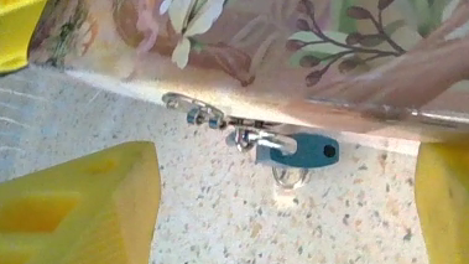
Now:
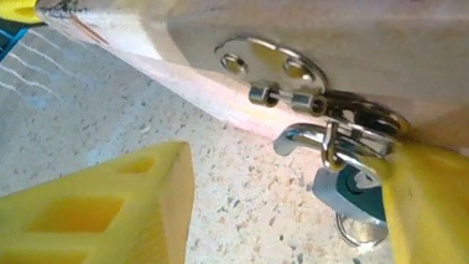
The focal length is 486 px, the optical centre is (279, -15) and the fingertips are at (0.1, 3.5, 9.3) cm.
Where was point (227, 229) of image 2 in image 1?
[205, 210]
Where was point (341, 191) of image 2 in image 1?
[274, 158]
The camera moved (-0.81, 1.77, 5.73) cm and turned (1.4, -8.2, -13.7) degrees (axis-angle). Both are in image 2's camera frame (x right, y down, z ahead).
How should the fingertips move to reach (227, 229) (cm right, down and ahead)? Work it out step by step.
In image 1: (205, 210)
Lens distortion: small
Corrected for the turn = (205, 210) rotated by (-1.4, 8.2, 13.7) degrees = (222, 204)
Shift in y = 204 - 229 = -25 px
Pixels from centre = 204 - (-15) = 219 px
Depth = (focal length * move down - pixels from centre * move ahead) / shift = (486 * 1.77 - 219 * 5.73) / (-25) = (860.22 - 1254.87) / (-25) = -394.65 / (-25) = 15.8 cm
Right of the camera = (x - centre x) * depth / focal length = (227 - 279) * 15.8 / 486 = -1.7 cm
Down from the camera = (y - centre y) * depth / focal length = (229 - (-15)) * 15.8 / 486 = 7.9 cm
Offset = (right, down, depth) - fingertips = (-1.7, 7.9, 15.8) - (0.1, 3.5, 9.3) = (-1.8, 4.4, 6.5) cm
Would the fingertips close on that exact spot? no
